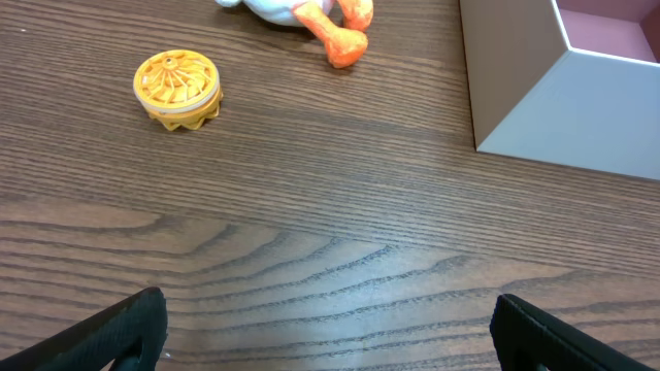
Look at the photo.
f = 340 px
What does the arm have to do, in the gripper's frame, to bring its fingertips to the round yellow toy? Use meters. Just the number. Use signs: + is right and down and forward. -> -0.093, -0.036, 0.137
